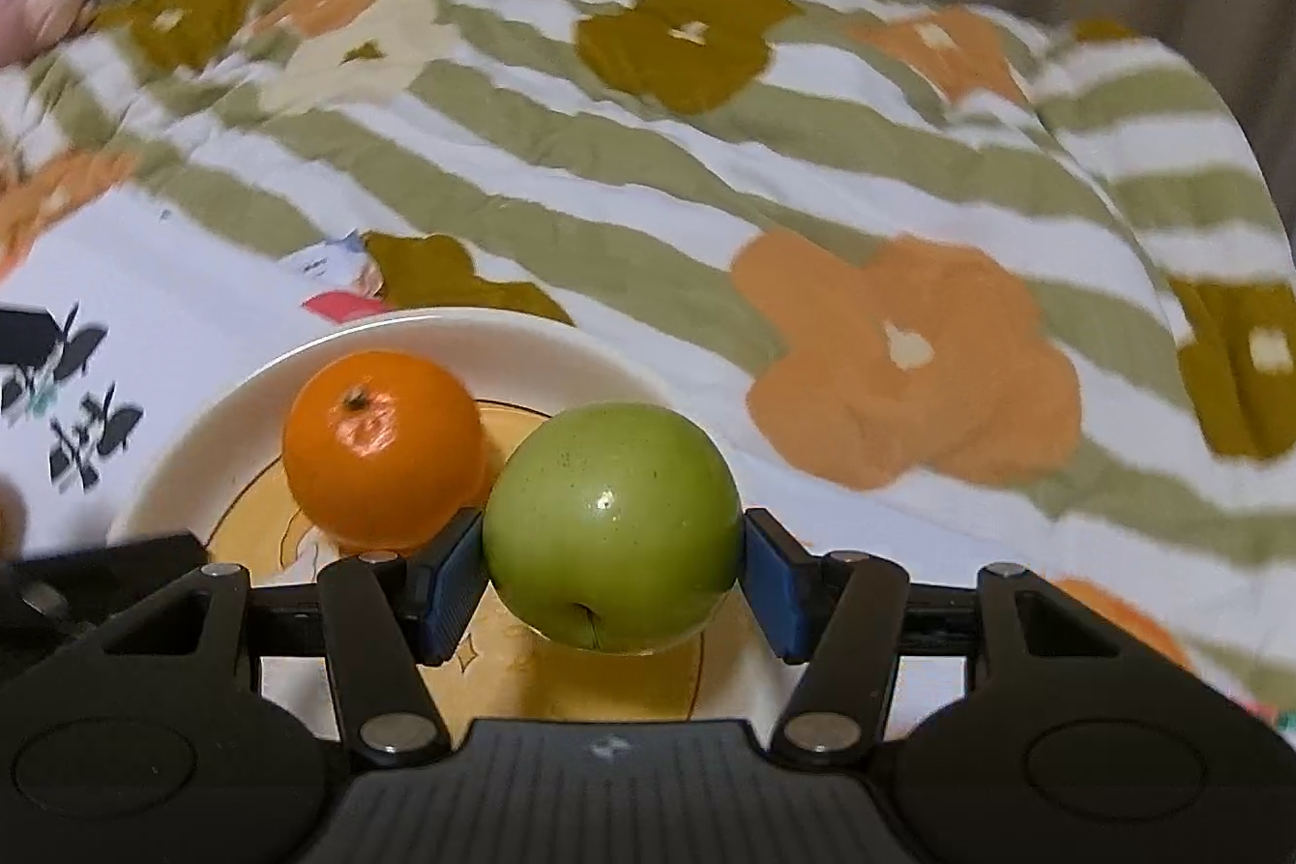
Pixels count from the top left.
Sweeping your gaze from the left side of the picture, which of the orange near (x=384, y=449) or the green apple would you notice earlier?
The orange.
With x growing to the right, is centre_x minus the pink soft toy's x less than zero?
No.
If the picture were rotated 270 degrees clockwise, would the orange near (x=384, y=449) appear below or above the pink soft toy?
Above.
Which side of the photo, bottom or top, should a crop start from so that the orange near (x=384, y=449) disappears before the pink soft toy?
Bottom.
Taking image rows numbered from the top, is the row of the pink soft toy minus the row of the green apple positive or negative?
Negative.
